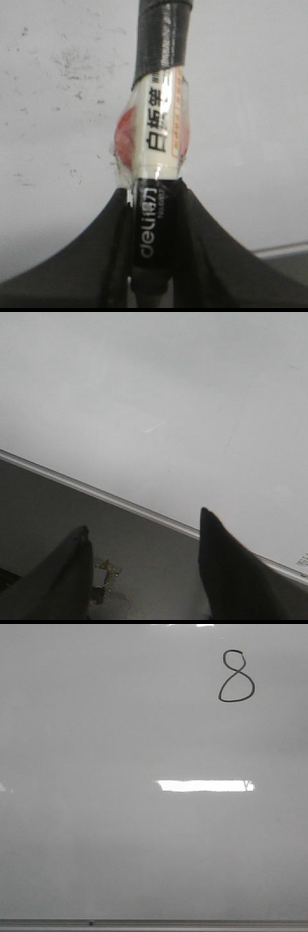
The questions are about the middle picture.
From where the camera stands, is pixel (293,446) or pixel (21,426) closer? Pixel (293,446) sits closer.
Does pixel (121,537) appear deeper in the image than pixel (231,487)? Yes
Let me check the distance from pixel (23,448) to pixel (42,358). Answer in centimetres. About 12.4cm apart.
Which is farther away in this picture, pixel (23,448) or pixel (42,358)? My answer is pixel (23,448).
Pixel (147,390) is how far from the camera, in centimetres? Roughly 33.5cm.
